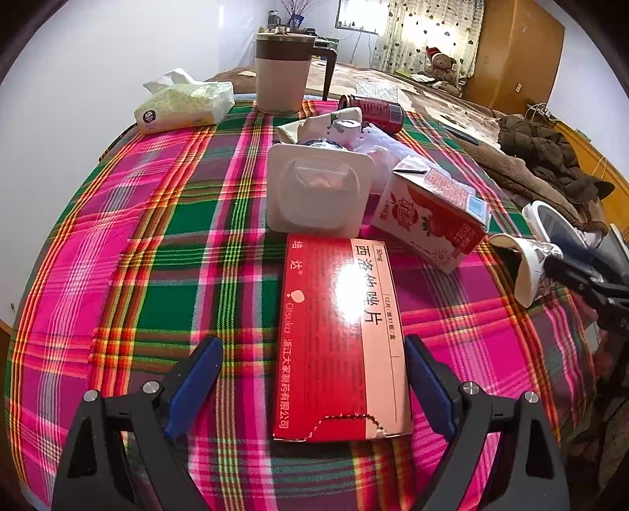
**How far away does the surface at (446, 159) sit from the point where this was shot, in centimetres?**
27.6 cm

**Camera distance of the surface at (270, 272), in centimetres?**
14.3 cm

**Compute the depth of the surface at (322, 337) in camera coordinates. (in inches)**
4.1 in

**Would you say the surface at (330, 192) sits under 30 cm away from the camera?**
yes

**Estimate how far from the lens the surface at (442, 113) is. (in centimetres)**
77.6 cm

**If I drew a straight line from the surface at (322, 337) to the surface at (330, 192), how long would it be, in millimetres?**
84 mm

